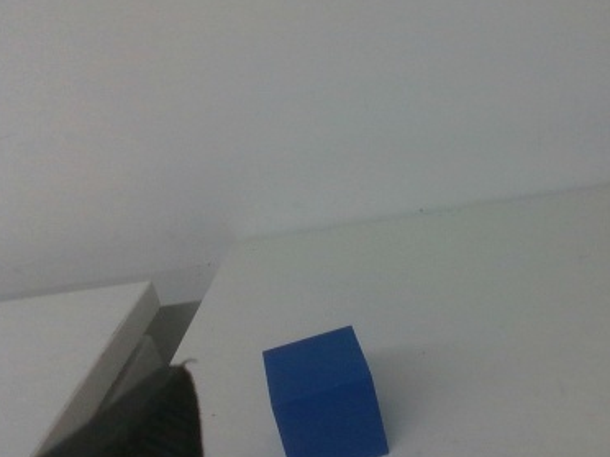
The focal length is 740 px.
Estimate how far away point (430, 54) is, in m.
0.59
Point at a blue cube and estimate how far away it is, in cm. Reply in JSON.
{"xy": [323, 405], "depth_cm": 35.9}
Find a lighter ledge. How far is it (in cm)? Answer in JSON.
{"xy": [10, 362], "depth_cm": 54.0}
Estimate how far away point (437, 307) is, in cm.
50.7
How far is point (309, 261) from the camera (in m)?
0.61
